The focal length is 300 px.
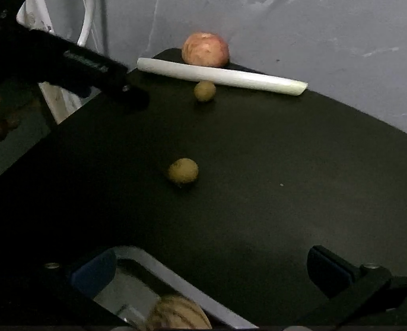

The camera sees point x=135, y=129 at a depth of 35.7 centimeters.
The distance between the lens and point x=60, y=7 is 50.4 centimeters.
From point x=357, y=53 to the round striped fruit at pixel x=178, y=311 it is 34.2 centimeters.
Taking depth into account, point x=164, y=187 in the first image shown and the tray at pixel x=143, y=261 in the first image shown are 8.6 centimeters apart.
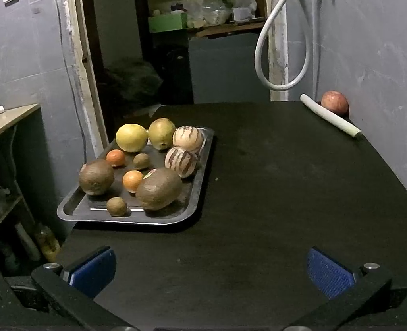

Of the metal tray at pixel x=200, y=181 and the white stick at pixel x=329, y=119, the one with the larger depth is the white stick.
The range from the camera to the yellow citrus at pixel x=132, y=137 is 53.1 centimeters.
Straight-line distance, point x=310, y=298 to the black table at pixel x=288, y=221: 11.8 centimeters.
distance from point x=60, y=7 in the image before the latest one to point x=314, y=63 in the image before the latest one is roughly 50.4 centimeters
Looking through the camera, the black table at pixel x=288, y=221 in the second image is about 35.1 centimeters away.
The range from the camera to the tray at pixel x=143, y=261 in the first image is 23.4 centimeters.
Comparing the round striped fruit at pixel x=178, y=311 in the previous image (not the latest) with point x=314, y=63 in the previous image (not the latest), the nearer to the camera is the round striped fruit at pixel x=178, y=311 in the previous image (not the latest).
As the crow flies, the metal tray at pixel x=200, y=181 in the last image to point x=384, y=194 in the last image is 27.0 centimeters.
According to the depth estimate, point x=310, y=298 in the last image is 24.8 centimeters from the camera.
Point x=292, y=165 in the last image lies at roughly 46.6 centimeters from the camera.
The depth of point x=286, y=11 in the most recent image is 85.3 centimeters.
